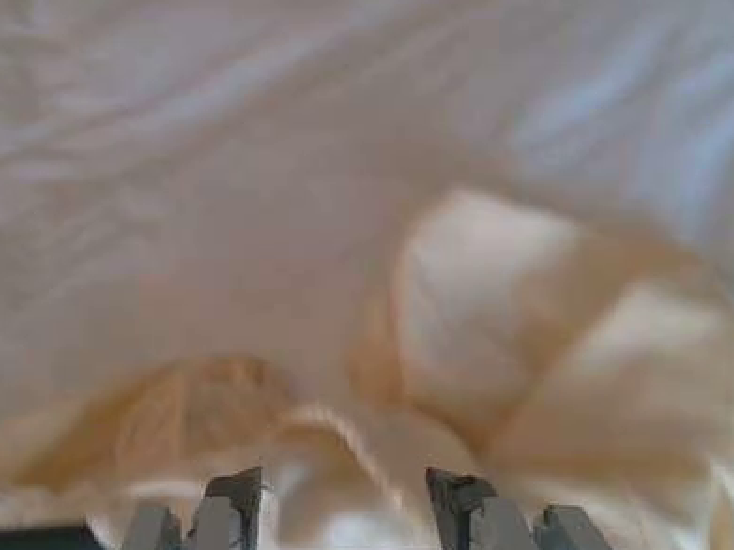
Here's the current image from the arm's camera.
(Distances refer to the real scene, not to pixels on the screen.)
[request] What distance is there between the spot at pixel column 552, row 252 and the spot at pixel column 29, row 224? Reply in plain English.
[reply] Roughly 42.1cm in a straight line.
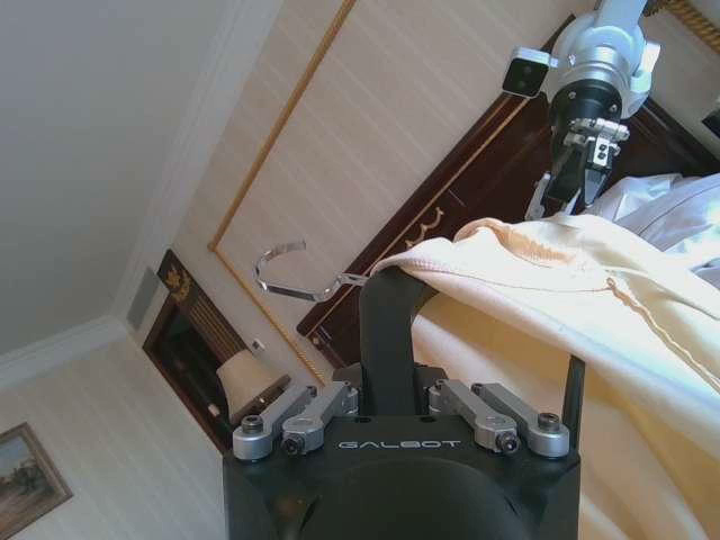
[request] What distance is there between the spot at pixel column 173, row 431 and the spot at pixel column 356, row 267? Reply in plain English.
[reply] Roughly 240.6cm in a straight line.
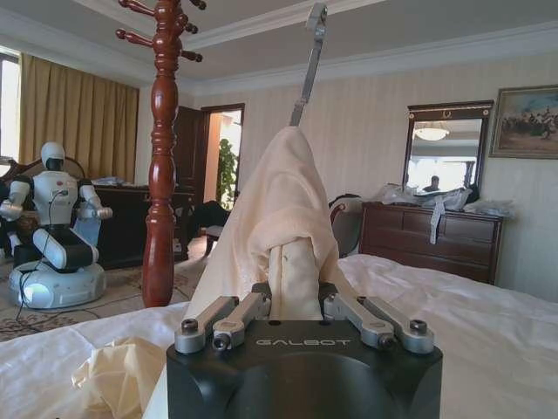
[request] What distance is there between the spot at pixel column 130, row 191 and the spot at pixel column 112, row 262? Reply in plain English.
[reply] Roughly 69.1cm in a straight line.
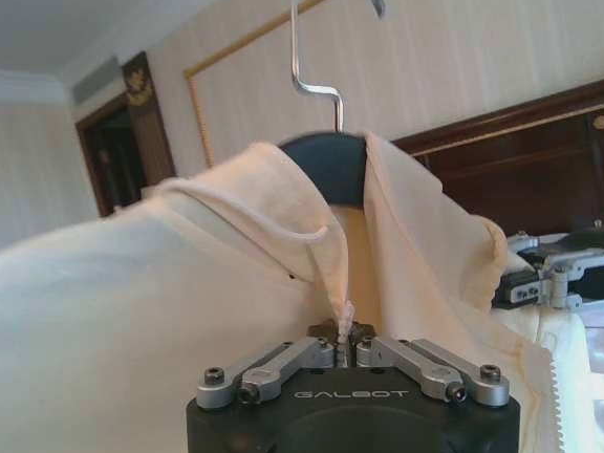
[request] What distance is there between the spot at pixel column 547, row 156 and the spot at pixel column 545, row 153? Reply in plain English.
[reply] Roughly 1.5cm in a straight line.
